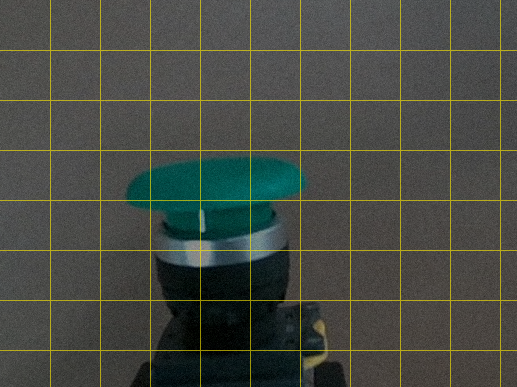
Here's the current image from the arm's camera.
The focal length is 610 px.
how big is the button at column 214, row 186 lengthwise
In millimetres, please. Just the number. 35
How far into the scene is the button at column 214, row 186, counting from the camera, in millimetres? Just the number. 125
